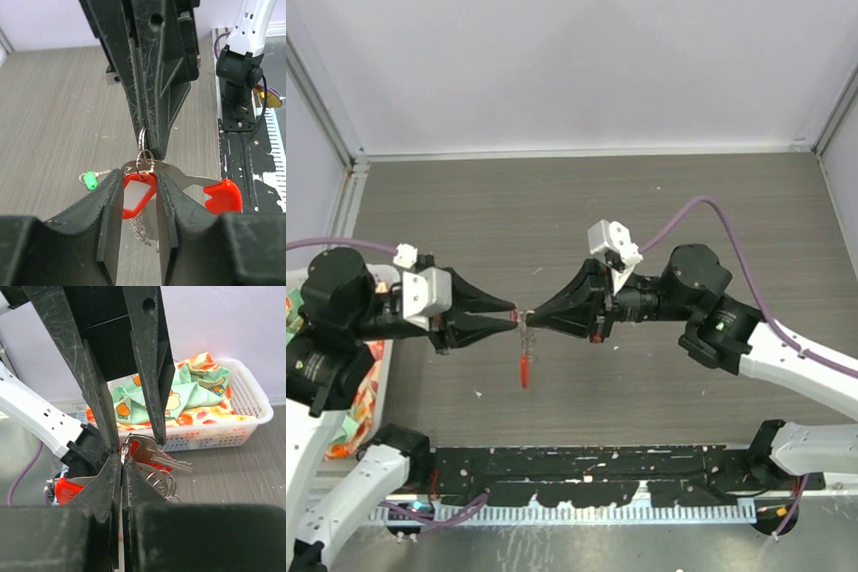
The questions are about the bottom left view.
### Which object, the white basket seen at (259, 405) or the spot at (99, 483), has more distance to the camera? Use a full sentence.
When the white basket seen at (259, 405) and the spot at (99, 483) are compared by camera distance, the farther is the white basket seen at (259, 405).

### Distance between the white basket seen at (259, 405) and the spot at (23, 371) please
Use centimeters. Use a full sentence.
As the crow flies, the white basket seen at (259, 405) to the spot at (23, 371) is 61.2 centimeters.

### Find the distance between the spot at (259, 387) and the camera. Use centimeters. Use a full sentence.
Seen from the camera, the spot at (259, 387) lies at a depth of 58.0 centimeters.

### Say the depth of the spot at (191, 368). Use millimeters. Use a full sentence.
From where the picture was taken, the spot at (191, 368) is about 658 millimeters away.

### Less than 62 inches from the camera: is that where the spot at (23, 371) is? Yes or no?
yes

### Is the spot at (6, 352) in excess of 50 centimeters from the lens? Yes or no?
yes

